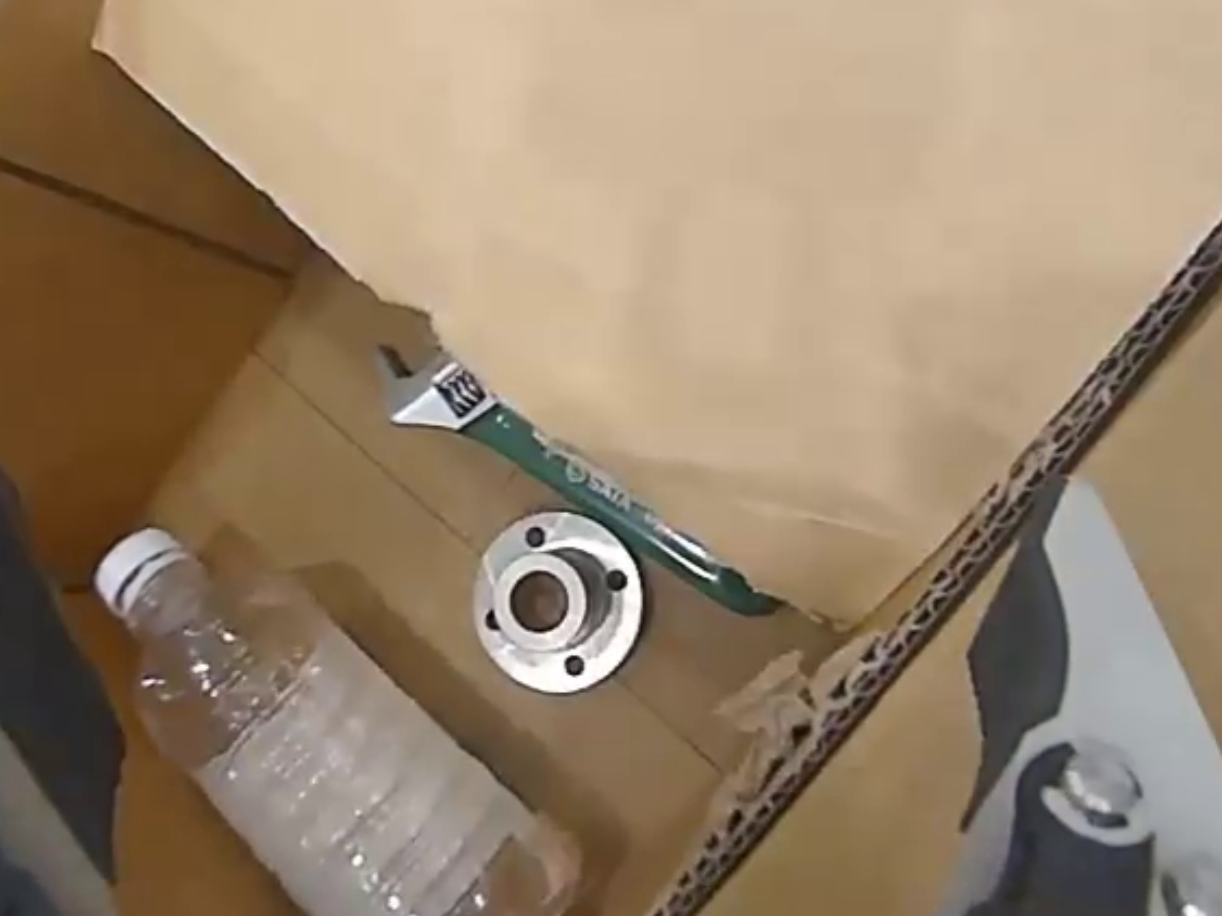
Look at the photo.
Q: Quick check: the round metal flange at (561,591) wider than 20 millimeters? Answer yes or no.
A: Yes.
Q: please estimate depth for the round metal flange at (561,591)
Give it in millimetres. Answer in a sentence.
A: Looking through the camera, the round metal flange at (561,591) is about 332 millimeters away.
